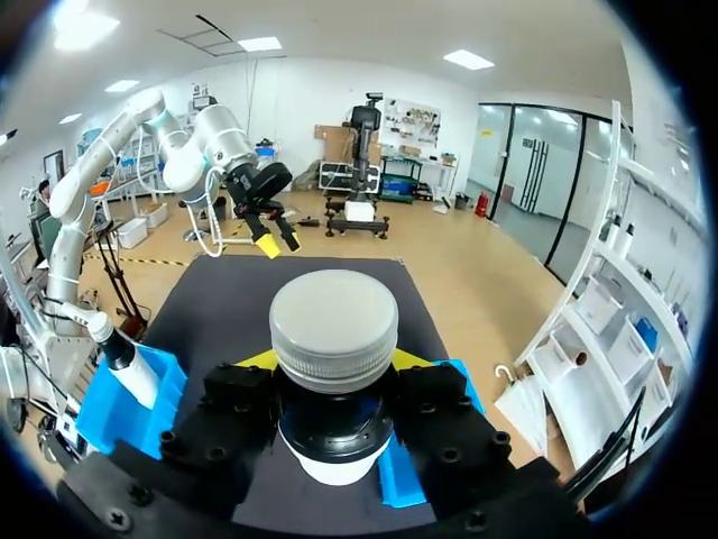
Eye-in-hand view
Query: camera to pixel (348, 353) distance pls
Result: approximately 0.2 feet
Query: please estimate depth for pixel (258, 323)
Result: approximately 1.6 feet
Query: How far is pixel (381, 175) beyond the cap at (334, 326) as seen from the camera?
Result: approximately 12.1 feet
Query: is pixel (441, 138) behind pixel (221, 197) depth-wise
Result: yes
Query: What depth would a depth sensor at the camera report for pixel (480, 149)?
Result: approximately 12.6 feet
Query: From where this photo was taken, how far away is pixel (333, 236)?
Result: approximately 8.4 feet
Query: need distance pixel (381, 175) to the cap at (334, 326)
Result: approximately 13.2 feet
